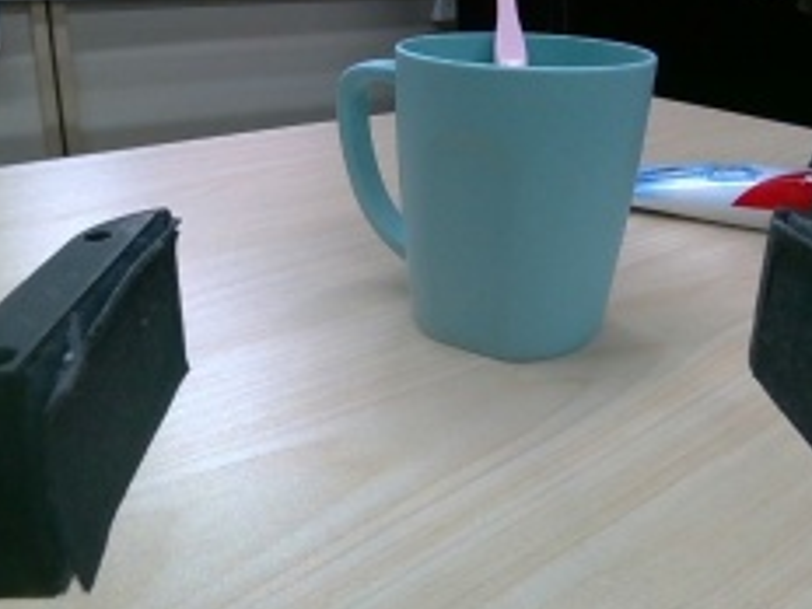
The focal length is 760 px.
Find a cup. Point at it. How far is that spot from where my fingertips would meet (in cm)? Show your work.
Where the fingertips would meet: at (457, 254), depth ≈ 11.4 cm
Cup: at (519, 134), depth ≈ 22.4 cm
Forward = object depth - fingertip depth = 22.4 - 11.4 = 11.0 cm
Right of the fingertips ≈ 2.8 cm
Down from the fingertips ≈ -2.8 cm
Straight-line distance = sqrt(forward^2 + right^2 + down^2) = sqrt(11.0^2 + 2.8^2 + (-2.8)^2) = 11.7 cm
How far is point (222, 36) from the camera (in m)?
1.54
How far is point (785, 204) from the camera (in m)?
0.37
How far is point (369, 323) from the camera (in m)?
0.28
